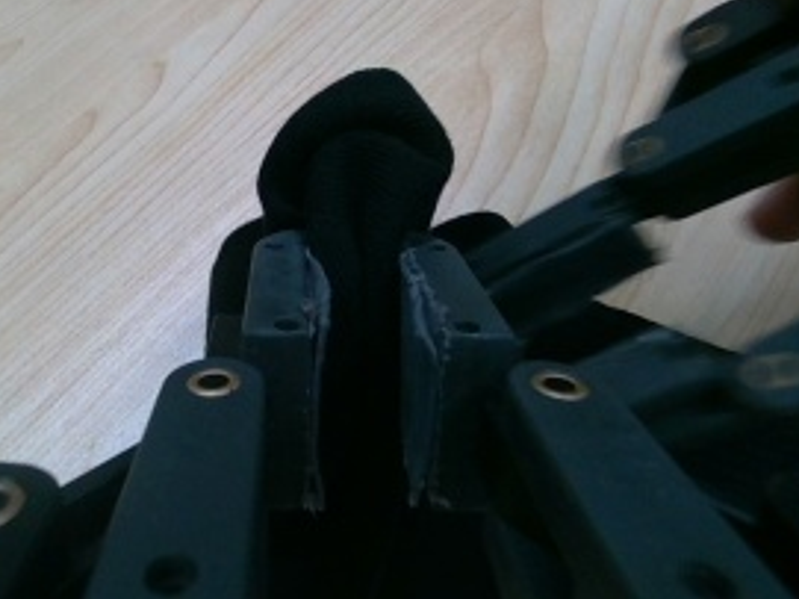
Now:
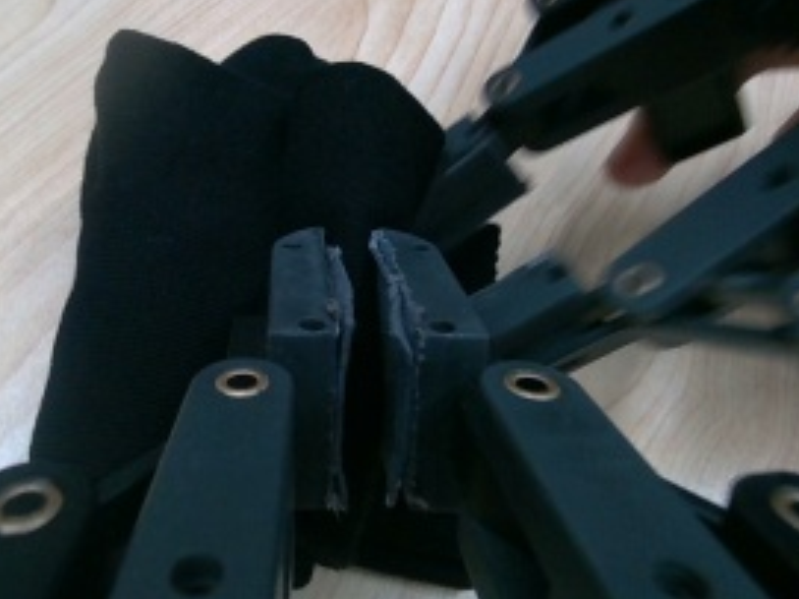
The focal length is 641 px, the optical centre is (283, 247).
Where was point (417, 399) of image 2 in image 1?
moved
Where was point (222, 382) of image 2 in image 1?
on the gripper
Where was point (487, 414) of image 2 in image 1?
on the gripper
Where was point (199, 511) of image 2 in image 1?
on the gripper
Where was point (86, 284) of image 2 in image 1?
hidden
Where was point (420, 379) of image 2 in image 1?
moved
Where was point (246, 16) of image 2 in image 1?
hidden
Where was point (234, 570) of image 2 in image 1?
on the gripper
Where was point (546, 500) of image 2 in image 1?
on the gripper
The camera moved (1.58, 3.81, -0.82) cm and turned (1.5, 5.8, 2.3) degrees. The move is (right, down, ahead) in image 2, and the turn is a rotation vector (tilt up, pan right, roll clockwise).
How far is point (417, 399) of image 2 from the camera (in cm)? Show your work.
Same point in image 1: it moved, so can't triangulate
Depth ≈ 7.6 cm
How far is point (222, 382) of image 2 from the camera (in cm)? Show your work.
Same point in image 1: it moves with the camera, so can't triangulate
Depth ≈ 7.1 cm
